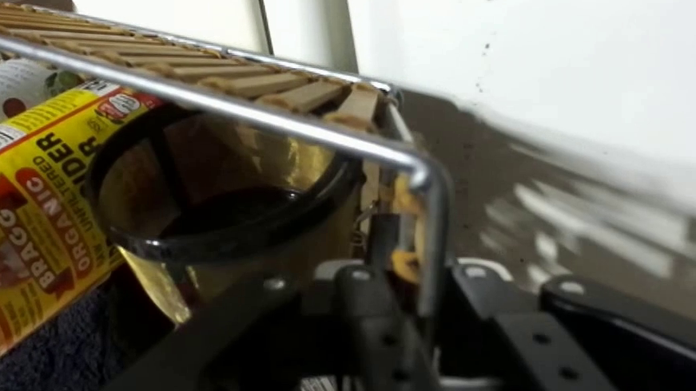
estimated depth of the spot at (391,79) ... 24.0 cm.
depth of the spot at (683,345) ... 10.9 cm.
3D dist the spot at (558,122) to the spot at (596,43) ... 3.0 cm.
